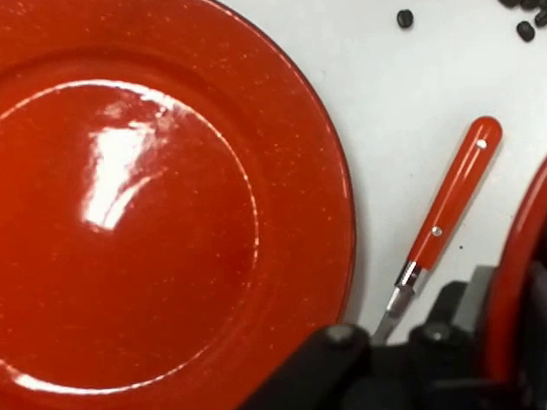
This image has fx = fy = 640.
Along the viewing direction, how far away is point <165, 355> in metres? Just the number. 0.333
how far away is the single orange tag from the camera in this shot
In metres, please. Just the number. No single orange tag visible
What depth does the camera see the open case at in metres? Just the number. Open case not found
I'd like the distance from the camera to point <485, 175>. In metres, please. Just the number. 0.322
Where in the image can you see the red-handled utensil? <453, 199>
